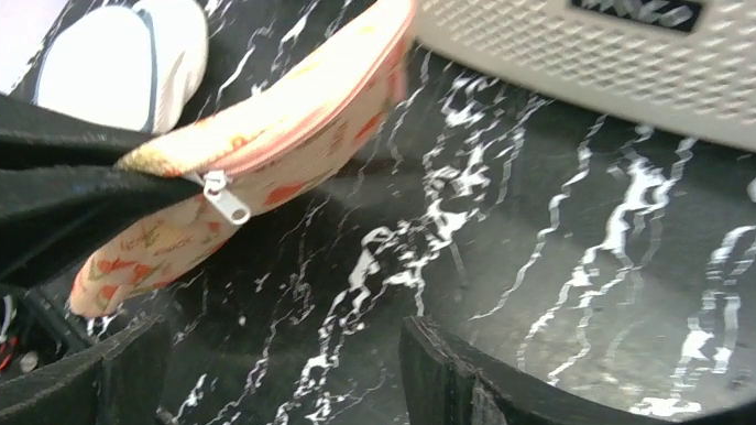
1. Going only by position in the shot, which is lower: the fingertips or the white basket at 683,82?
The fingertips.
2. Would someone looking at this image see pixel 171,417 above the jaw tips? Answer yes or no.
No.
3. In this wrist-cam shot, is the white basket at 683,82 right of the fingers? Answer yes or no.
Yes.
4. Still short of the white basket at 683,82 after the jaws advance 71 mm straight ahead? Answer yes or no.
Yes.
